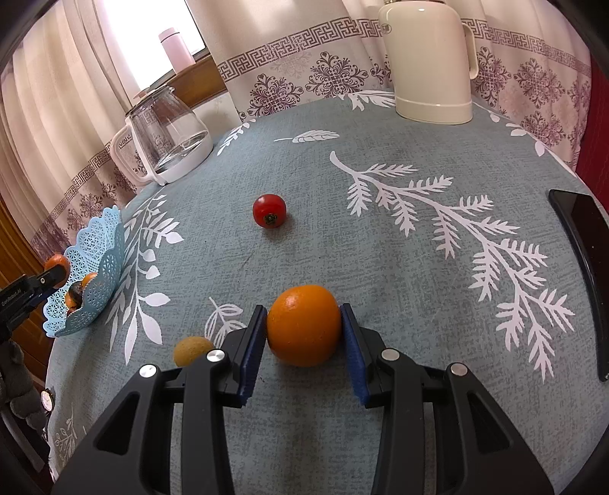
distance between the smooth orange at (303, 325) and the small yellow-brown fruit at (192, 349) - 7.4cm
farther one between the small yellow-brown fruit at (192, 349) and the red tomato at (268, 210) - the red tomato
grip width for the red tomato at (268, 210) - 2.8cm
the grey leaf-patterned tablecloth at (418, 274) z-depth - 12.5cm
